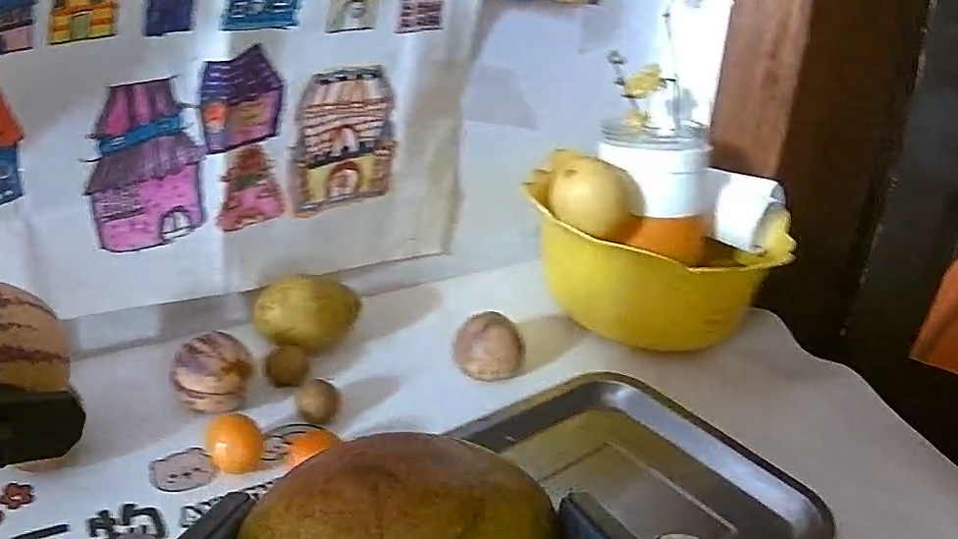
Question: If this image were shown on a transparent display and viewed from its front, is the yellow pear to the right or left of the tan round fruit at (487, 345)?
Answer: left

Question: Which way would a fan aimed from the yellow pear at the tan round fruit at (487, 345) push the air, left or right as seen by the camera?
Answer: right

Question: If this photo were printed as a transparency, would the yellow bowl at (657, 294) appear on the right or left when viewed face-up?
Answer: right

